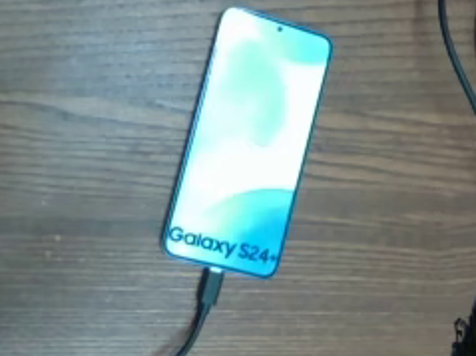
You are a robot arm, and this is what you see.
the phone at (269, 60) real-world length ... 16 cm
the phone at (269, 60) span across ... 7 cm
the phone at (269, 60) z distance from camera ... 41 cm
